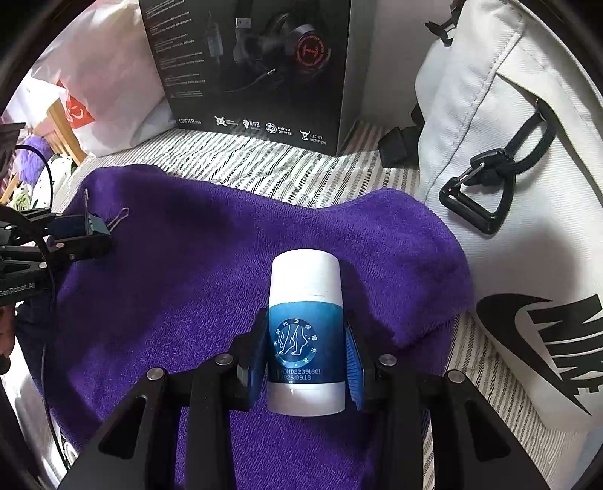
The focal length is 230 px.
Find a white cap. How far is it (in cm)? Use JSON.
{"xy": [304, 274], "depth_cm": 10.2}
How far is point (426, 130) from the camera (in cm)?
10.3
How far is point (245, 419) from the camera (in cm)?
10.0
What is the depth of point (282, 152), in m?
0.202
